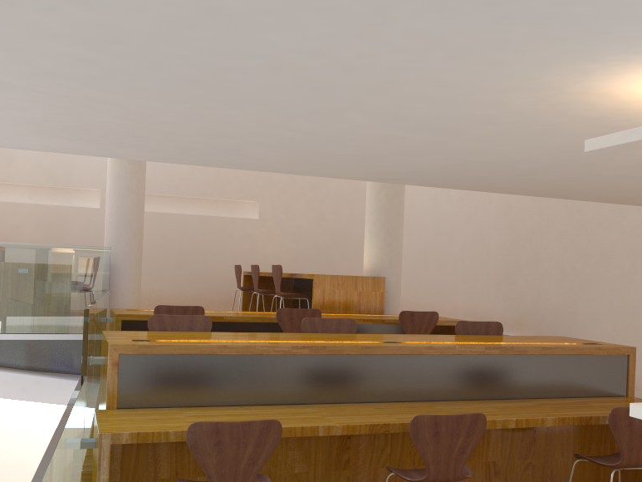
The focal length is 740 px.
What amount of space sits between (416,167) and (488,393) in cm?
284

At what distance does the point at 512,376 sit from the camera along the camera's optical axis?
4286 millimetres

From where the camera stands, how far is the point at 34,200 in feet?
33.0

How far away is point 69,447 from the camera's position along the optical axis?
8.60 feet

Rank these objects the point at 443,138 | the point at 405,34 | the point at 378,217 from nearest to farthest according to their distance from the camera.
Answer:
1. the point at 405,34
2. the point at 443,138
3. the point at 378,217

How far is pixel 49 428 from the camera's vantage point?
9828 mm

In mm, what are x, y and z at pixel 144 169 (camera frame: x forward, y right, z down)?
(8555, -2022, -810)

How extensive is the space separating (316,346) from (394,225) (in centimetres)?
423

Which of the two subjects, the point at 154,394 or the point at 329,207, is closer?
the point at 154,394

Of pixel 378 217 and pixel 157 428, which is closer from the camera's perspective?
pixel 157 428

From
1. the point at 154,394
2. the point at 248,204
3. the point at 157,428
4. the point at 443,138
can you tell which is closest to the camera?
the point at 443,138

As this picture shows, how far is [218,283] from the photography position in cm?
1060

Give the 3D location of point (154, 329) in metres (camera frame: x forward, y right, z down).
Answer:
(4.50, -1.01, 0.54)

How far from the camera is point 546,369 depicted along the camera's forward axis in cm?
436

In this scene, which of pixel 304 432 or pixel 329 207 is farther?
pixel 329 207

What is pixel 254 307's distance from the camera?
10230mm

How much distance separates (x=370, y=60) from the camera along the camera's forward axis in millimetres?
886

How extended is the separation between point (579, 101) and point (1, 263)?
6.06 meters

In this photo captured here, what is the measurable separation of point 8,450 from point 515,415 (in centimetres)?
799

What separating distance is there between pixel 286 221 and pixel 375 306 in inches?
150

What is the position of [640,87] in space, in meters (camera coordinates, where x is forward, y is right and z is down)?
(0.94, 0.41, -0.20)

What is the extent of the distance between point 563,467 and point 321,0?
4.21 meters

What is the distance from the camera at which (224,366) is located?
12.3ft
